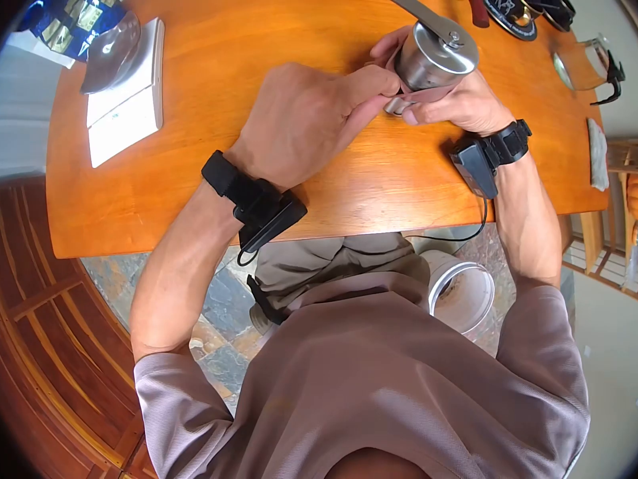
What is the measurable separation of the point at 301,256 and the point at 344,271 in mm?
93

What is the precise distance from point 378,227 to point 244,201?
14.5 cm

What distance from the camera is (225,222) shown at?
0.573 ft

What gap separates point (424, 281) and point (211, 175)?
1.310 ft

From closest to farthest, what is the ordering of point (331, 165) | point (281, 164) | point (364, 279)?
point (281, 164), point (331, 165), point (364, 279)

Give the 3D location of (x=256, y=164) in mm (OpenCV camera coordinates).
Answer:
(-44, -52, 162)

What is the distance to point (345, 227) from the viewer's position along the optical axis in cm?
25.4

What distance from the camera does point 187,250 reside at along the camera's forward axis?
0.178 meters

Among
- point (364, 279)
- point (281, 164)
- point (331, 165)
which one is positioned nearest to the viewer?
point (281, 164)

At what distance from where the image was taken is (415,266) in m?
0.436

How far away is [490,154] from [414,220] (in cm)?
11.3

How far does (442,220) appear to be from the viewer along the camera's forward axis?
0.830 ft

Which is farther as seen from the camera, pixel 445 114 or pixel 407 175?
pixel 407 175

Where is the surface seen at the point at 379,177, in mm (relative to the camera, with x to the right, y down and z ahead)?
(63, -64, 243)

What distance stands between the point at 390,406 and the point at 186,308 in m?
0.198

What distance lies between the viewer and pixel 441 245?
1.039 meters

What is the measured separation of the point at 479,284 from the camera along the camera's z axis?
796 millimetres

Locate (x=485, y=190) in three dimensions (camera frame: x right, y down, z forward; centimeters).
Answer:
(17.9, -5.2, 21.6)

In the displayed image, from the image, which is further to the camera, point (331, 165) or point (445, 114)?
point (331, 165)

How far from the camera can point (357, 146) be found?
0.237m

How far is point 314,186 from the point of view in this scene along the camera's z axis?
0.246m

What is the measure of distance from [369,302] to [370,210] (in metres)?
0.170

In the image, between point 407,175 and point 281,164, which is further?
point 407,175
